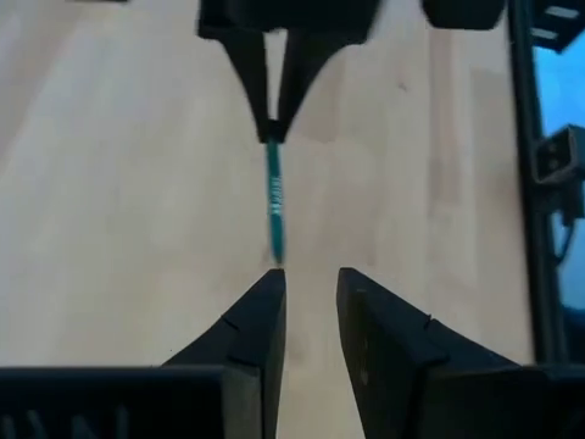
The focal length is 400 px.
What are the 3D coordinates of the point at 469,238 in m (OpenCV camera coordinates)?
(0.162, 0.017, 0.367)

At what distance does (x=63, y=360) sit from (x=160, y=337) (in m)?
0.07

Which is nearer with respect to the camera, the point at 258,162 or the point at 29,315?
the point at 29,315

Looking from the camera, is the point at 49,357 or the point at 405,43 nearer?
the point at 49,357

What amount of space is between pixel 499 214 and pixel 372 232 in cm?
13.0

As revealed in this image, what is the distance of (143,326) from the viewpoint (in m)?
0.29

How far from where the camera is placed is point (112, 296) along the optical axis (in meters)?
0.30

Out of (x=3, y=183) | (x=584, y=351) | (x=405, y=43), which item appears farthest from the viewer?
(x=405, y=43)

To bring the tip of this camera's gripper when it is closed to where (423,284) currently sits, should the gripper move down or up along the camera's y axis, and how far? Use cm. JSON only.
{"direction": "down", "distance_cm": 3.6}

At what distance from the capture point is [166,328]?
0.30m

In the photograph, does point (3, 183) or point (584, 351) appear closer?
point (3, 183)

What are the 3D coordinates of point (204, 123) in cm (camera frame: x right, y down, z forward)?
(-8.4, -9.0, 37.0)

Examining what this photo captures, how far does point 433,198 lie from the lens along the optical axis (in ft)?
1.24

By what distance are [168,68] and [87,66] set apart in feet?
0.26

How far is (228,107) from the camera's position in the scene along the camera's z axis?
0.38 m

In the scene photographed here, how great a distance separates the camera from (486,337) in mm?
335

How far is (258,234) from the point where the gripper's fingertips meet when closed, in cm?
22.9

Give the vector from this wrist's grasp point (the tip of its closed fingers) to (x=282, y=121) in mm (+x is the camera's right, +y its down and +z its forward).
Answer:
(-11, -75, 110)

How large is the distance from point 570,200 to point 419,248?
0.449 feet

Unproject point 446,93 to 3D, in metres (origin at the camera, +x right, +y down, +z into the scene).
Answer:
(0.164, -0.135, 0.430)

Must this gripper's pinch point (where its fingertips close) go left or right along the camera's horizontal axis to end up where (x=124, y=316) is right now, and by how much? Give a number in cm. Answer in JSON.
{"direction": "left", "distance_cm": 13.3}

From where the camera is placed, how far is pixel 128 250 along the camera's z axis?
1.028 ft

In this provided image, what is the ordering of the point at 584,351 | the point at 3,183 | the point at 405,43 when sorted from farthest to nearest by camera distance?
1. the point at 405,43
2. the point at 584,351
3. the point at 3,183

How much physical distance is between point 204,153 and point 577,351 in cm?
36.6

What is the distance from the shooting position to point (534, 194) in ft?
1.27

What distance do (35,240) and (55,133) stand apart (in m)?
0.10

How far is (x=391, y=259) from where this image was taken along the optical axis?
347 mm
